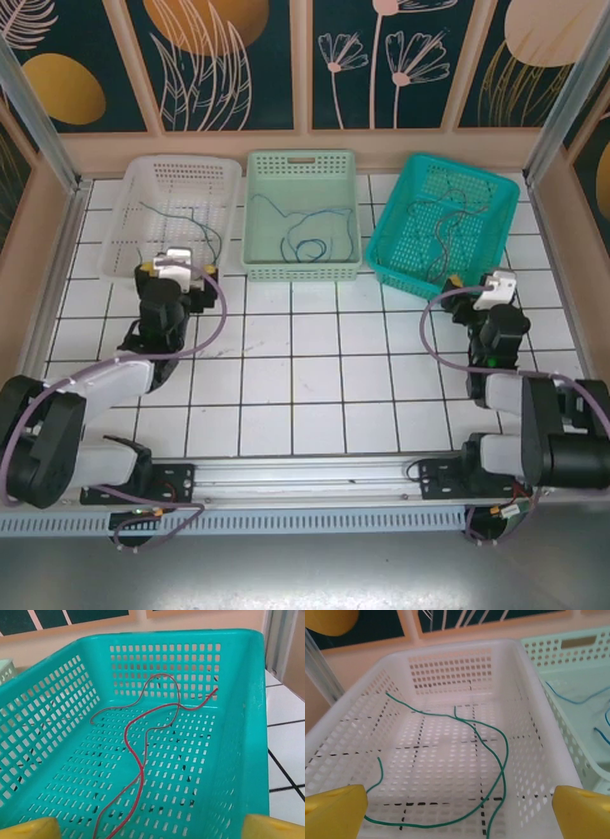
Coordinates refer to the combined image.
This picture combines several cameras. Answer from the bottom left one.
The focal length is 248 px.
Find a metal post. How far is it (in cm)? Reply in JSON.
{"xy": [280, 623], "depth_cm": 44.8}
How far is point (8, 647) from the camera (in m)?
0.46
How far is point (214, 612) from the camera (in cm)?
45.1
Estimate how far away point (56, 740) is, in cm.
31.9
